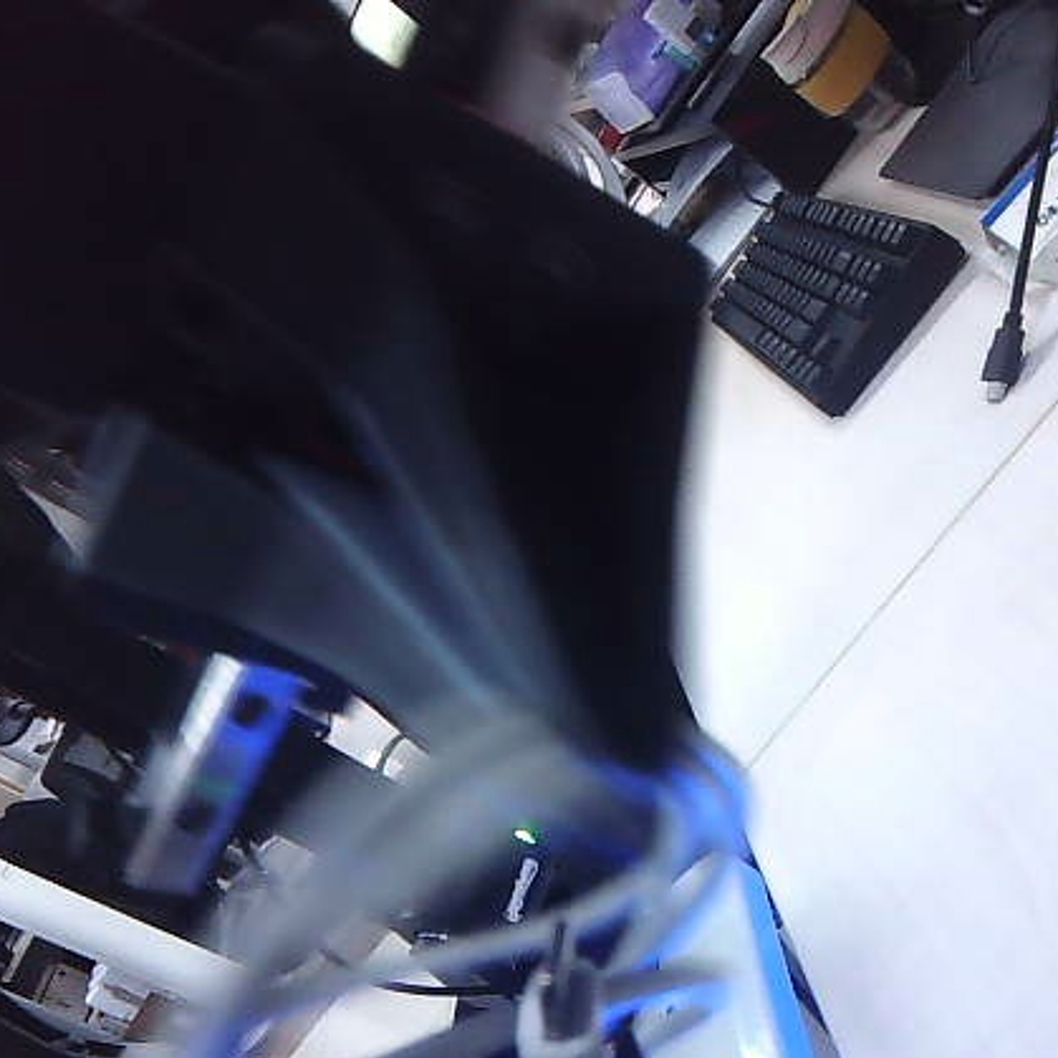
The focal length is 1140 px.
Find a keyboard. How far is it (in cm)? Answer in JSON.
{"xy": [837, 289], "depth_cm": 82.0}
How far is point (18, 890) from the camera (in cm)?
344.9
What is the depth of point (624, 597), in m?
0.113
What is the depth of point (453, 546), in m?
0.106
